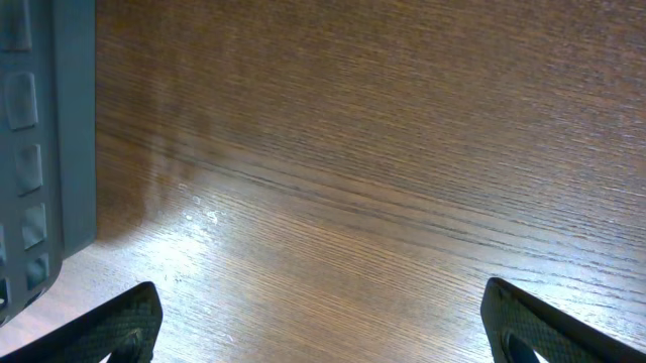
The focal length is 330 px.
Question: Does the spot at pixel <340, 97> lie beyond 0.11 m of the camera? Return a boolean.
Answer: True

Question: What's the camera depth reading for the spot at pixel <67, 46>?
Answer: About 0.172 m

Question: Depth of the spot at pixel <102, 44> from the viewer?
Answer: About 0.192 m

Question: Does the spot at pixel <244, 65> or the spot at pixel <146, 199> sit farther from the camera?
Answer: The spot at pixel <146, 199>

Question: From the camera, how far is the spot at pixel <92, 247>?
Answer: About 0.257 m

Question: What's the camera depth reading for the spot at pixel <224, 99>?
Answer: About 0.183 m

